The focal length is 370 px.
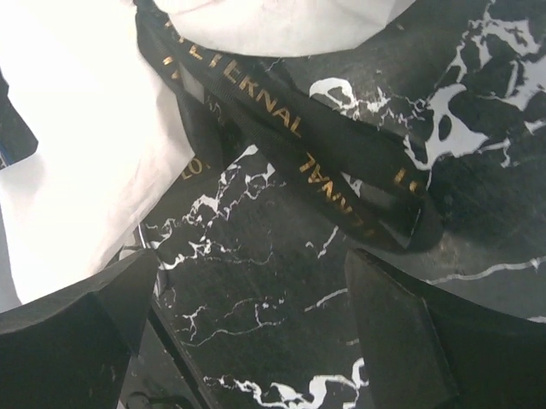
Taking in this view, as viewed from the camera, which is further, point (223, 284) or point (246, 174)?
point (223, 284)

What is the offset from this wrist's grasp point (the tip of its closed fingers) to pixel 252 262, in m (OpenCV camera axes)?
(-0.004, 0.015, 0.078)

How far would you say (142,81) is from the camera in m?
0.156

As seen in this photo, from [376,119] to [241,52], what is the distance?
0.064m

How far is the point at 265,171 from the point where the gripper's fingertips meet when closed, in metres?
0.063

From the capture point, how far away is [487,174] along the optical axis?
149mm

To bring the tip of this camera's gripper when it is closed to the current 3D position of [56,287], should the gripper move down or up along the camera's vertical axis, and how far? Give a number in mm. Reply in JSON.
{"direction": "down", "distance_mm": 23}

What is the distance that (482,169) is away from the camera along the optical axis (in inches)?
5.87

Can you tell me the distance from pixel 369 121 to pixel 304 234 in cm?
6.9

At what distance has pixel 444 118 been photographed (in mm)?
150

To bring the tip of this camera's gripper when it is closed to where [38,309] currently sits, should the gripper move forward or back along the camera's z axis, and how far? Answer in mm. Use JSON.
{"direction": "back", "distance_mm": 67}

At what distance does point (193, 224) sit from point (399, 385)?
173mm

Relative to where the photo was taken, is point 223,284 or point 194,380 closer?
point 223,284

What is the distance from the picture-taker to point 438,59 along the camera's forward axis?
0.143 m

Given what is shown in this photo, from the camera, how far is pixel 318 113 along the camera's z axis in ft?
0.571

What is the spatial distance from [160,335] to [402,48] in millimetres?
278

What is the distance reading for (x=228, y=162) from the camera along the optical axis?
0.686 feet

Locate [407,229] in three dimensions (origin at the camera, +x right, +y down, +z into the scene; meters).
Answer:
(0.061, 0.012, 0.172)

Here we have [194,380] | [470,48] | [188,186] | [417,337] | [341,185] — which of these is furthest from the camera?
[194,380]

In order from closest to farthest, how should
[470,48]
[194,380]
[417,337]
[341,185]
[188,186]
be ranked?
[417,337]
[470,48]
[341,185]
[188,186]
[194,380]

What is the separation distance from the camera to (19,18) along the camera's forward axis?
0.171m

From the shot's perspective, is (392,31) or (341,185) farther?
(341,185)

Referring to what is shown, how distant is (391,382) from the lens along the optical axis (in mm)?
99

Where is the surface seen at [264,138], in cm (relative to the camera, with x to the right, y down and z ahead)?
(-0.4, -3.1, 17.7)

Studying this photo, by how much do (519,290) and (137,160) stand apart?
172 mm

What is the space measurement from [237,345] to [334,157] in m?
0.159

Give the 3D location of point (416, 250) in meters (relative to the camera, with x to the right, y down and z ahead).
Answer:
(0.066, 0.021, 0.173)
